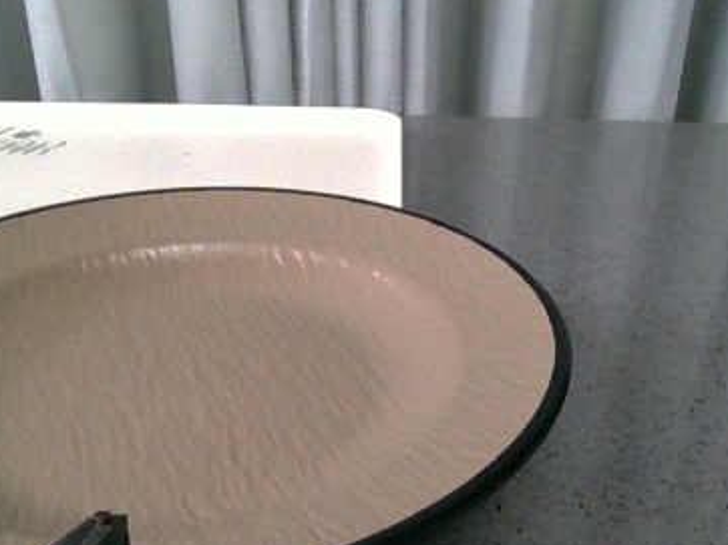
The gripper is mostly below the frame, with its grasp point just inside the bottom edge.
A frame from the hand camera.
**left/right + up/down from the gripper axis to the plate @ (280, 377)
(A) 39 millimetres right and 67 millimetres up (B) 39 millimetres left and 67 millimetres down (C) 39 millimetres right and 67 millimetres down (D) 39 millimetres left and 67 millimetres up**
(B)

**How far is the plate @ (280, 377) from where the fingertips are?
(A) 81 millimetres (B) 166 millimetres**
(B)

